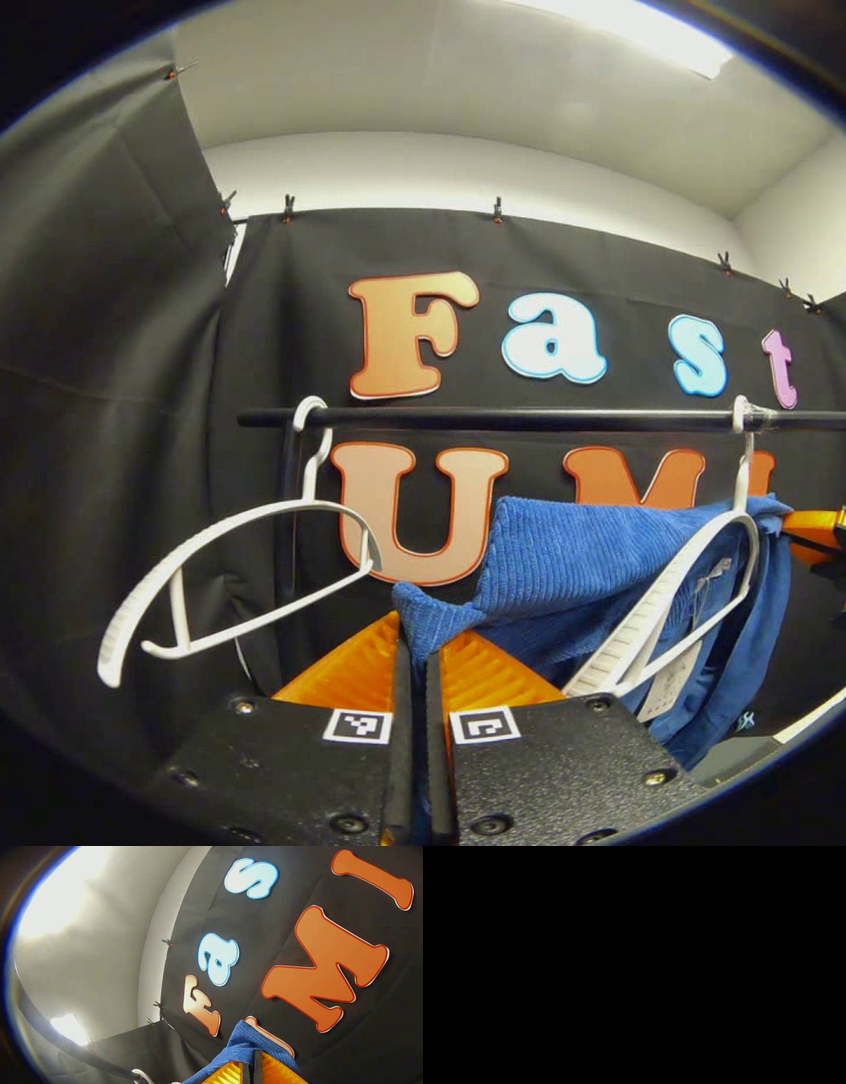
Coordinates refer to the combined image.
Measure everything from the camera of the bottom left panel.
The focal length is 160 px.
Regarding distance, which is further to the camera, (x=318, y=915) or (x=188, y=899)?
(x=188, y=899)

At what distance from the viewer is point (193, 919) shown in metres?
0.82

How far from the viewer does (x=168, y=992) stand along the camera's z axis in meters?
1.08

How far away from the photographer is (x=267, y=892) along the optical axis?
495mm

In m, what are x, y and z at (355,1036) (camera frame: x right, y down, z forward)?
(0.432, 0.243, 0.292)

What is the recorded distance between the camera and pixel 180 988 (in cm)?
95.6

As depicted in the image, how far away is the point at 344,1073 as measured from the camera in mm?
297

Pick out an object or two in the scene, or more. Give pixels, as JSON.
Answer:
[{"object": "rail", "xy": [77, 1054]}]

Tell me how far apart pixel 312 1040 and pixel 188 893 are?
3.375 feet

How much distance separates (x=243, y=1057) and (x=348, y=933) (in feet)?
1.46

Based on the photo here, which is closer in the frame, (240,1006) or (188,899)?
(240,1006)

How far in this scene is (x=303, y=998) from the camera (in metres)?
0.43

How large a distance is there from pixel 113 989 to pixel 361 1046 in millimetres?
2201

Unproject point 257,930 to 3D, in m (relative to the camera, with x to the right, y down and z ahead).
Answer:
(0.157, -0.141, 0.542)

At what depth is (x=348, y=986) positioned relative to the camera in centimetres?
32.0

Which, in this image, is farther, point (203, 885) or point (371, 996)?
point (203, 885)

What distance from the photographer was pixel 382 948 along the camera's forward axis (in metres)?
0.24

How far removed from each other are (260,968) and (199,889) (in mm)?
604
